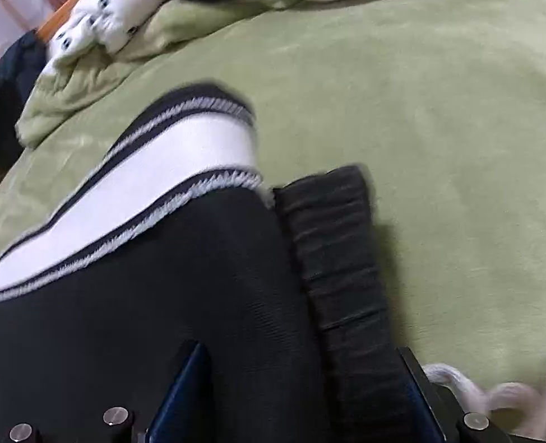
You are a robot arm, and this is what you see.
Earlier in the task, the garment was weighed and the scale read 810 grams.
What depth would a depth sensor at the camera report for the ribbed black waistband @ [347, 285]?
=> 11.1 centimeters.
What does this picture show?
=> A black garment with a white stripe edged in grey trim lies on a light green cloth surface, with parts of the gripper visible along the bottom edge.
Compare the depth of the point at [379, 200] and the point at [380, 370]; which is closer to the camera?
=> The point at [380, 370].
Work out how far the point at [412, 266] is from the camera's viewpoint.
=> 13.8 centimeters.
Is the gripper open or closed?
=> The gripper appears to be open.
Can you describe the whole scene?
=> A black piece of clothing with a white stripe and a ribbed band is spread over a pale green cloth. Bunched fabric, some of it green and some white, sits at the upper left beside something dark. Dark gripper parts with round metal screws show along the bottom, and a whitish cord-like item lies at the lower right.
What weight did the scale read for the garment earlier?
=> The scale read 810 grams.
